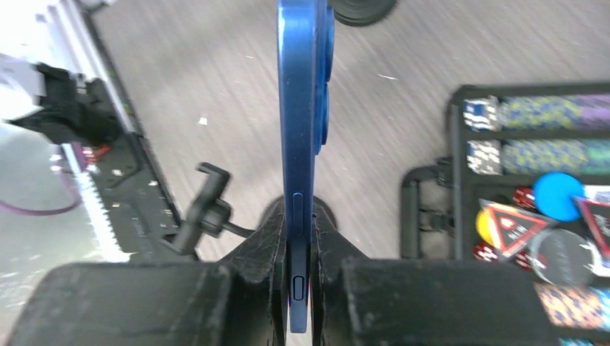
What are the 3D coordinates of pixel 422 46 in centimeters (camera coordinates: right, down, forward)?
(16.8, -18.4, 44.7)

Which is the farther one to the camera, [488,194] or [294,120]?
[488,194]

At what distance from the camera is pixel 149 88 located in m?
0.54

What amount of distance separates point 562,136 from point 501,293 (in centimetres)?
41.1

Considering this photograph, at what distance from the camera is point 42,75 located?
39.7cm

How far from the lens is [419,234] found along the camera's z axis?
38.6 centimetres

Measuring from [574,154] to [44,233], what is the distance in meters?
0.77

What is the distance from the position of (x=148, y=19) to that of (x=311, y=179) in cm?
62.7

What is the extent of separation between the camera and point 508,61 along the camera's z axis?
0.42 metres

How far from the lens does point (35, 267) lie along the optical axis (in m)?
0.52

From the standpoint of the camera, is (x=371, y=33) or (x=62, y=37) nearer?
(x=371, y=33)

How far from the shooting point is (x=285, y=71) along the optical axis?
62mm

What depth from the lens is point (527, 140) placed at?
0.34 meters

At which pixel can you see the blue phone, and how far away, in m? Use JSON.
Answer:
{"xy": [302, 122], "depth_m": 0.071}

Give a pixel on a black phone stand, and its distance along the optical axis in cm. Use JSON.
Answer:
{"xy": [205, 205], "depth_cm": 25.1}

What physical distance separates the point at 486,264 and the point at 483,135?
1.250 feet

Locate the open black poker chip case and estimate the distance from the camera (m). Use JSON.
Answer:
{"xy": [532, 144], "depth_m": 0.335}

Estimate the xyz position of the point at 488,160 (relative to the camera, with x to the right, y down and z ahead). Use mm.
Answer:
(203, -15, 345)

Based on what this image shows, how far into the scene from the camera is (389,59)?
454 mm

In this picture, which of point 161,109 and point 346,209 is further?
point 161,109
